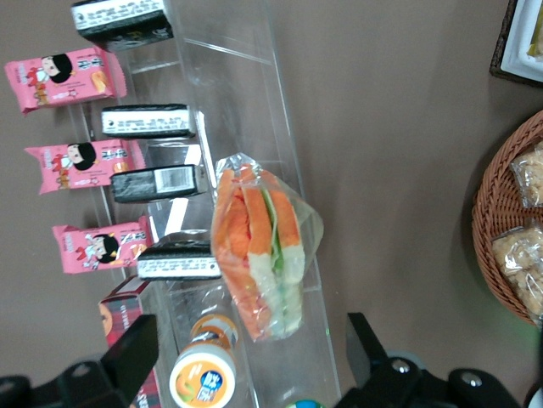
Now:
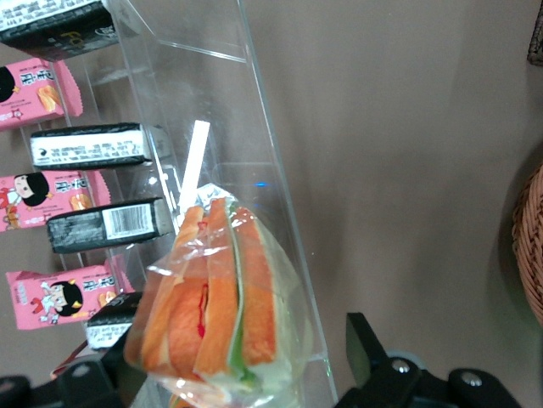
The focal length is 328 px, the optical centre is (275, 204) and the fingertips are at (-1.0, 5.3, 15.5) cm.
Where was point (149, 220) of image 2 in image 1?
[191, 179]
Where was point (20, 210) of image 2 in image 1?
[71, 173]
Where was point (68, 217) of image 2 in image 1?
[127, 174]
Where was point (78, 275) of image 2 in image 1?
[116, 230]
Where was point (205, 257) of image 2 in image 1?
[243, 198]
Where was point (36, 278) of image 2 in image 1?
[81, 230]
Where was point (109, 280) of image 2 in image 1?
[142, 234]
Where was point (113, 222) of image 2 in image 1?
[162, 179]
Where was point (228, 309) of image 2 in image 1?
[265, 225]
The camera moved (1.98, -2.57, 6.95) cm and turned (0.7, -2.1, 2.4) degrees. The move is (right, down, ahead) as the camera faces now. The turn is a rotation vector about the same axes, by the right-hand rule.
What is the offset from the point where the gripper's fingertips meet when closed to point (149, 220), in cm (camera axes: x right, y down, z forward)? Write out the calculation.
In image 1: (191, 179)
Lens distortion: small
Corrected for the turn = (191, 179) rotated by (-0.7, 2.1, -2.4) degrees = (203, 186)
Shift in x = 203 − 149 = 54 px
Pixels from centre = 203 − 275 = -72 px
Depth = (focal length × move right − pixels from centre × move ahead) ÷ shift = (328 × 1.98 − (-72) × 6.95) ÷ 54 = (649.44 − (-500.4)) ÷ 54 = 1149.84 ÷ 54 = 21.3 cm
Right of the camera = (x − centre x) × depth ÷ focal length = (149 − 275) × 21.3 ÷ 328 = -8.2 cm
Down from the camera = (y − centre y) × depth ÷ focal length = (220 − 204) × 21.3 ÷ 328 = 1.0 cm
Offset = (right, down, depth) − fingertips = (-8.2, 1.0, 21.3) − (-1.0, 5.3, 15.5) = (-7.2, -4.3, 5.8) cm
Between the fingers? no
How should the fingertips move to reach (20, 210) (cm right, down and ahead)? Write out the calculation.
In image 1: (71, 173)
Lens distortion: small
Corrected for the turn = (71, 173) rotated by (-0.7, 2.1, -2.4) degrees = (86, 186)
Shift in x = 86 − 20 = 66 px
Pixels from centre = 86 − 275 = -189 px
Depth = (focal length × move right − pixels from centre × move ahead) ÷ shift = (328 × 1.98 − (-189) × 6.95) ÷ 66 = (649.44 − (-1313.55)) ÷ 66 = 1962.99 ÷ 66 = 29.7 cm
Right of the camera ≈ -23.4 cm
Down from the camera ≈ 0.5 cm
Offset = (right, down, depth) − fingertips = (-23.4, 0.5, 29.7) − (-1.0, 5.3, 15.5) = (-22.4, -4.8, 14.2) cm
Between the fingers? no
